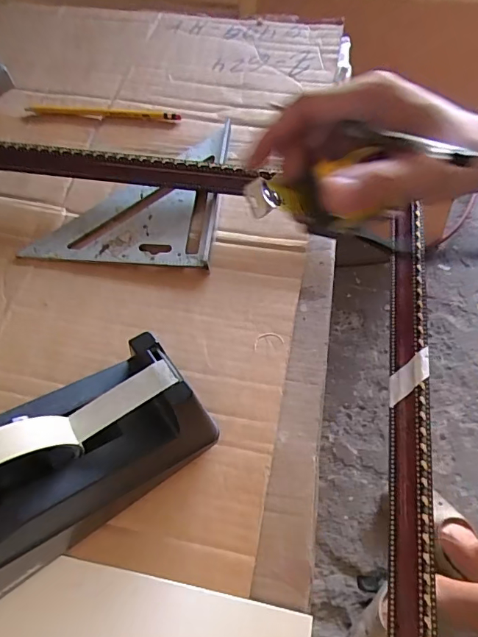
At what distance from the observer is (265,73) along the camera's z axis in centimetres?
56.3

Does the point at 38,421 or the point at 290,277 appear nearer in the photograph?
the point at 38,421

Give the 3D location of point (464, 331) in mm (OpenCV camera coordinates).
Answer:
(610, 35, 1242)

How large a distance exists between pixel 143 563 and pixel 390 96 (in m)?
0.328

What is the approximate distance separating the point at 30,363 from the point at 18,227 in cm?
15.6

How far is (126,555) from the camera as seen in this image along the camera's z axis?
0.315 m

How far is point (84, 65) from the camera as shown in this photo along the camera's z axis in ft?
1.883

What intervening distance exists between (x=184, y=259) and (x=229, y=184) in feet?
0.274

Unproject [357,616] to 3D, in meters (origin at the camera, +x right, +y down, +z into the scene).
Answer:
(0.246, 0.615, 0.949)

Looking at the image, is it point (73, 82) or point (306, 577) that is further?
point (73, 82)

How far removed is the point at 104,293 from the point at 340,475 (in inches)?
33.44

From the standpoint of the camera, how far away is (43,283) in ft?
1.386

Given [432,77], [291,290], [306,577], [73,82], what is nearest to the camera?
[306,577]

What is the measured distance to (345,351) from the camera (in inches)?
47.86

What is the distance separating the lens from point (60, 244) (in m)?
0.436

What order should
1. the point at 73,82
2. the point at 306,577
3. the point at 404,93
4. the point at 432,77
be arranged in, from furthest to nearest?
the point at 432,77 > the point at 73,82 > the point at 306,577 > the point at 404,93

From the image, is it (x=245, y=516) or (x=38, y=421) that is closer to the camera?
(x=38, y=421)

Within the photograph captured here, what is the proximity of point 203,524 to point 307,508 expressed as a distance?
0.247 feet

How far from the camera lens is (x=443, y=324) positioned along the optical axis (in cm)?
124.4

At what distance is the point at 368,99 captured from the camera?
0.246m

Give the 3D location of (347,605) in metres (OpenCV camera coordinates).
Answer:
(0.226, 0.600, 0.958)

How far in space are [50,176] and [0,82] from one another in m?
0.197

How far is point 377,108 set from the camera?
248 millimetres
